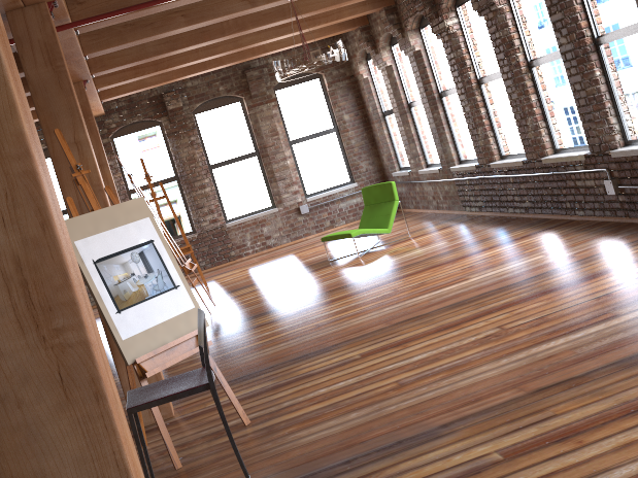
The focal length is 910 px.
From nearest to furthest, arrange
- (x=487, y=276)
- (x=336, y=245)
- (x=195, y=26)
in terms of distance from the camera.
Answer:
(x=487, y=276) < (x=195, y=26) < (x=336, y=245)

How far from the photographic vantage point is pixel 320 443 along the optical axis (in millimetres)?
5057

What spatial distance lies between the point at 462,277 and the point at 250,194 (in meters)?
8.06

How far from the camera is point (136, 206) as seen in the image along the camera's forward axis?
5.88m

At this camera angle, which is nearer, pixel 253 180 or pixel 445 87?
pixel 445 87

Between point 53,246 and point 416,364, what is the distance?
4.22m

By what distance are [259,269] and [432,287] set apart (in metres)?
5.74

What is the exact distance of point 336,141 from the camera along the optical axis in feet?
53.5

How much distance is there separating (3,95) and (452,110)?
10925mm

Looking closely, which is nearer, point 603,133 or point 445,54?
point 603,133

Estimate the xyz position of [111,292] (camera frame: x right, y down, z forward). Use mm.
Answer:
(-1247, 319, 5484)

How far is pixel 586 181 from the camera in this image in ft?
30.3

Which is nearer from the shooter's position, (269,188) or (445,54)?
(445,54)

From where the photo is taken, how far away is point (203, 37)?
35.5 ft

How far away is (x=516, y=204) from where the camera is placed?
11.1 metres

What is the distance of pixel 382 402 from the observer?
5.45 meters

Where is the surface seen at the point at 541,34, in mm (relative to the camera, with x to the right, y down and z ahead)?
(2326, -2139, 9520)

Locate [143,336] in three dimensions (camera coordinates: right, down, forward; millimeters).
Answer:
(-1055, 584, 5511)

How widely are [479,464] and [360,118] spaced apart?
1245cm

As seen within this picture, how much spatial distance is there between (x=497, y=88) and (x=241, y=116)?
613 centimetres

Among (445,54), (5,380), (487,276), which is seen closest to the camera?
(5,380)

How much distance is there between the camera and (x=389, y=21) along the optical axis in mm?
12784

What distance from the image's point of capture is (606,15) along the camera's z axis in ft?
27.1
